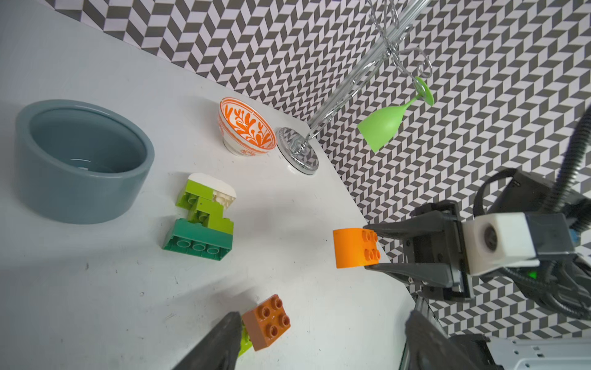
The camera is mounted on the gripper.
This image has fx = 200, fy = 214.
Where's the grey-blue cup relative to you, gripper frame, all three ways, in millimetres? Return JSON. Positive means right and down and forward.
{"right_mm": -218, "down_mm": -37, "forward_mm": 130}

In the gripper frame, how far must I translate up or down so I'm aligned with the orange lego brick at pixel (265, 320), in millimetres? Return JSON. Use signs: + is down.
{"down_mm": 91}

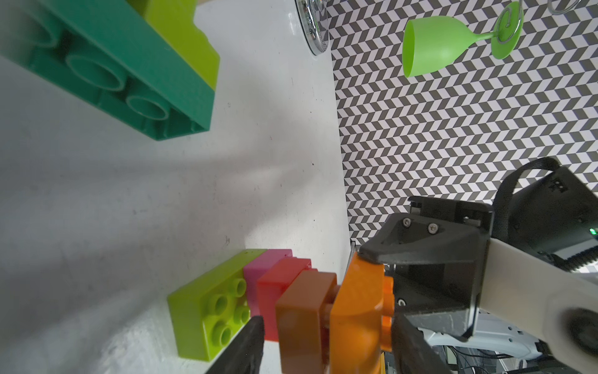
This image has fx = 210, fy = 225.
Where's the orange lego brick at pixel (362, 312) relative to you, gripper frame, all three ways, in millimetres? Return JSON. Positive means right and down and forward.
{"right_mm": 17, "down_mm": -16, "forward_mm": -8}

